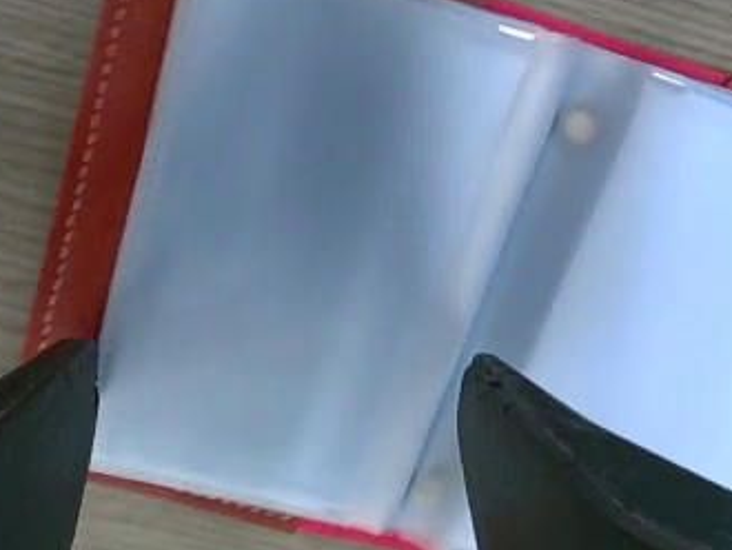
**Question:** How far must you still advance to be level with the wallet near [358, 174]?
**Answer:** Around 2.4 cm to go.

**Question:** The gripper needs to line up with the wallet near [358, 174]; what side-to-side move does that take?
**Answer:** 1.4 cm to the right, roughly.

